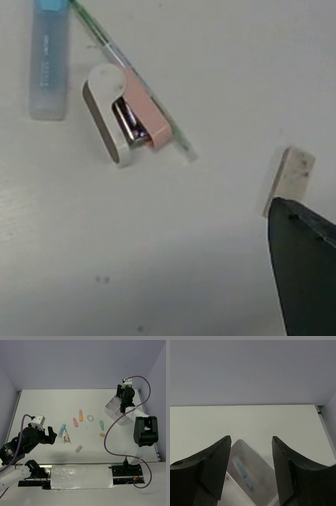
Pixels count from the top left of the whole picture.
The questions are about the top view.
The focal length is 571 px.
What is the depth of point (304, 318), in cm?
11.6
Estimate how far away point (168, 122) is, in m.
0.402
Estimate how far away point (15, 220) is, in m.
0.370
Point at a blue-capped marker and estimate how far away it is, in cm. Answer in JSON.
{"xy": [46, 42], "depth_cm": 38.3}
